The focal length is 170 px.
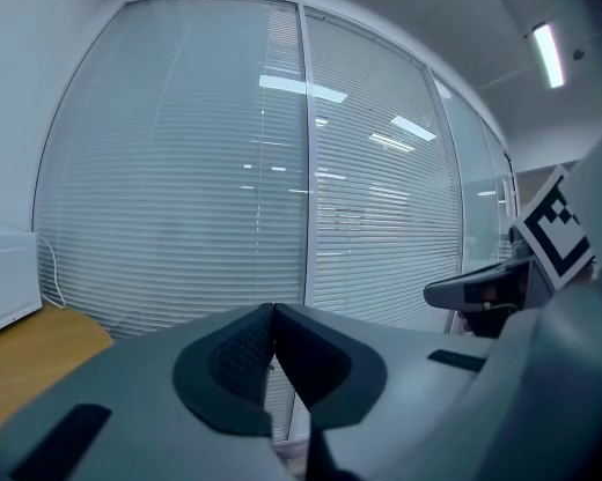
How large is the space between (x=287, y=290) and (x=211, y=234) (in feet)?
0.887

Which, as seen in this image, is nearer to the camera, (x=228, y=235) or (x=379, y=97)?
(x=228, y=235)

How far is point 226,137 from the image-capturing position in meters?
0.418

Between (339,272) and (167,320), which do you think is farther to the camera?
(339,272)

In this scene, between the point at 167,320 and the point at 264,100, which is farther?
the point at 264,100

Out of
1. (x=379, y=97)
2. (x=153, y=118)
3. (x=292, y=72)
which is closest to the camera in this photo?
(x=153, y=118)

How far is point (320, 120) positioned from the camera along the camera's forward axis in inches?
20.48

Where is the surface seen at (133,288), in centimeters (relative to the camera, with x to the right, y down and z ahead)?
(-44.8, 14.9, 34.7)

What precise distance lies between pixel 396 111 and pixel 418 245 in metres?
0.624

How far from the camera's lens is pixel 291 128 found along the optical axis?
0.487 metres

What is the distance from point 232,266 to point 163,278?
7.57 inches

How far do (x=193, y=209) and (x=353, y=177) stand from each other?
516 mm

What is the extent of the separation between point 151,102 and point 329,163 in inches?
24.32

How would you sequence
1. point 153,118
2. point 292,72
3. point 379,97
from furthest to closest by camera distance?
point 379,97, point 292,72, point 153,118

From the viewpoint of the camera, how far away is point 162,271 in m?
0.379

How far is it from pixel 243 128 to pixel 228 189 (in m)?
0.195

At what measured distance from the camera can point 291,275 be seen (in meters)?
0.510

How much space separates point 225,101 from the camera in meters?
0.404

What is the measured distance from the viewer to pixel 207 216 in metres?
0.416

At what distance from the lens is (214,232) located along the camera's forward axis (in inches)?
16.78

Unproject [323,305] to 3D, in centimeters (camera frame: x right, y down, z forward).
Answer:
(7.4, 20.9, 55.3)

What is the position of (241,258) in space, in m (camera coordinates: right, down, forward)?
(-0.160, 0.051, 0.456)

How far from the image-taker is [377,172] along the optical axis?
2.011 feet
